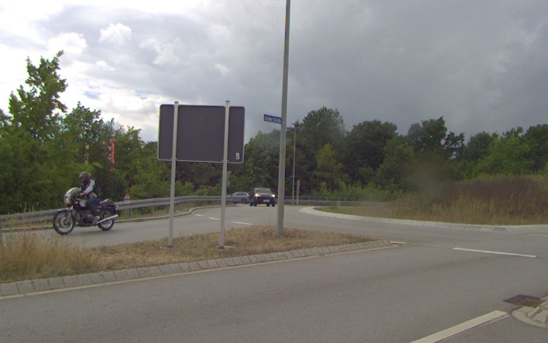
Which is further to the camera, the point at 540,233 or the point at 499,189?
the point at 499,189

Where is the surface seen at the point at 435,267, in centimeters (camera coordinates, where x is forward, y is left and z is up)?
(778, -264, -153)

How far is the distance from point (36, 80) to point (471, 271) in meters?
27.1

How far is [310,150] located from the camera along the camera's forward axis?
247ft

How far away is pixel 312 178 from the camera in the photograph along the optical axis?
227 feet

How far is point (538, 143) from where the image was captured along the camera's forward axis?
76420 mm

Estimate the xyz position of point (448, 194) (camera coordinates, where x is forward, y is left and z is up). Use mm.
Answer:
(26692, -9718, -1269)

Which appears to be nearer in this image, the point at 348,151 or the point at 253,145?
the point at 253,145

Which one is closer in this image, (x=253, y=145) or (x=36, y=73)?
(x=36, y=73)

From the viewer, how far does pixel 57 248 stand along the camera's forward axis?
626cm

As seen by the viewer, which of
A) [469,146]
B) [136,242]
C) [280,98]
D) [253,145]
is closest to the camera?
[136,242]

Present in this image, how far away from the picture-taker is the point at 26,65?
2637 centimetres

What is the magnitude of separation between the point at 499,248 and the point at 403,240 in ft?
6.39

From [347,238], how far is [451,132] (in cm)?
7174

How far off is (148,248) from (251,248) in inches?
73.9

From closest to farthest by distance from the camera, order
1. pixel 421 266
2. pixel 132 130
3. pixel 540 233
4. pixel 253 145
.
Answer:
pixel 421 266 → pixel 540 233 → pixel 132 130 → pixel 253 145

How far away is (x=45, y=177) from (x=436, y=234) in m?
20.3

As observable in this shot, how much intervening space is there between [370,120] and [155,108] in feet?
235

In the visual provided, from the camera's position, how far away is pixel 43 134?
26.6 meters

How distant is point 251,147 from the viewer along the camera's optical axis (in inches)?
2679

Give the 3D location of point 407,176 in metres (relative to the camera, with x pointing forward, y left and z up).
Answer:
(58.15, -16.32, -0.64)

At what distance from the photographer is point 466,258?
887cm

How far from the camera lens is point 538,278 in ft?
23.7
